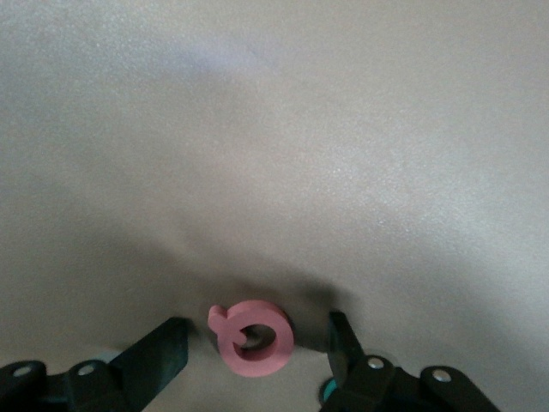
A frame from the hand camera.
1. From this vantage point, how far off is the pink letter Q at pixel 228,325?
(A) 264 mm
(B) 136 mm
(B) 136 mm
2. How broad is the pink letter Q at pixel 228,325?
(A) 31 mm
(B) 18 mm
(A) 31 mm
